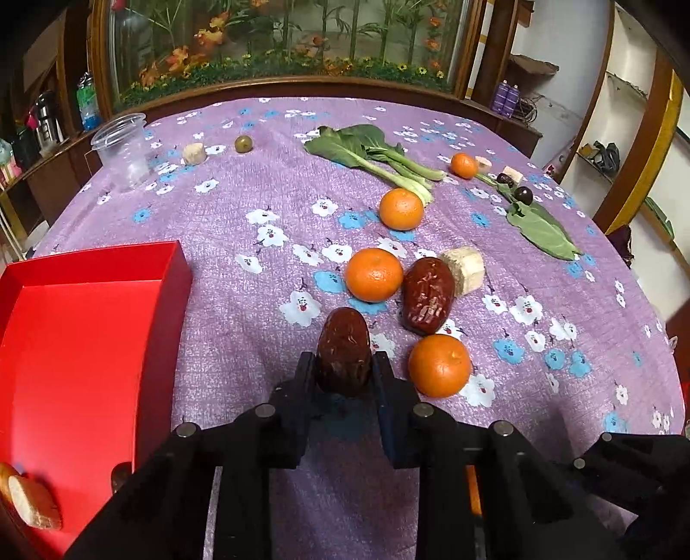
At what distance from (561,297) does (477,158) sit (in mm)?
246

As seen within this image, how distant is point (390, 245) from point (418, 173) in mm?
145

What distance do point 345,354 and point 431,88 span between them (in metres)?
1.475

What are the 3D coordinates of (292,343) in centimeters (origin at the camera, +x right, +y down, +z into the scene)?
(-2.8, 2.9, 14.0)

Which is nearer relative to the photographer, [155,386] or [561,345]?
[155,386]

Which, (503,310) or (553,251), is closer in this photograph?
(503,310)

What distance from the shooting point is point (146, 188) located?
0.228 meters

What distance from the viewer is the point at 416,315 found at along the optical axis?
14.2 cm

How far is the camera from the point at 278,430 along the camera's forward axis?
0.074 meters

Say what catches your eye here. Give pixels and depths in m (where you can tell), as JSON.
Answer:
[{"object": "red box", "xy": [82, 345]}, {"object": "date", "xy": [344, 358], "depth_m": 0.110}, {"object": "orange", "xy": [439, 365], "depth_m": 0.115}, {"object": "bread slice", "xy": [32, 502]}, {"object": "purple cloth", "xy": [242, 207], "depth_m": 0.207}]

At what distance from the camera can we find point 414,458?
6.4cm

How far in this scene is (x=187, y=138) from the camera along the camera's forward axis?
31.4 centimetres

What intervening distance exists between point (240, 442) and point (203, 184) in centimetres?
25.5

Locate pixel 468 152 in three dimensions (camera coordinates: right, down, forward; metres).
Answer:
(0.217, -0.241, 0.380)

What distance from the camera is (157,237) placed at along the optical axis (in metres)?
0.179

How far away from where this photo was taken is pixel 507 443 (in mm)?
56

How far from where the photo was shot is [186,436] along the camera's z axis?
0.062m

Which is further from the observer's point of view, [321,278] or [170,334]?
[321,278]
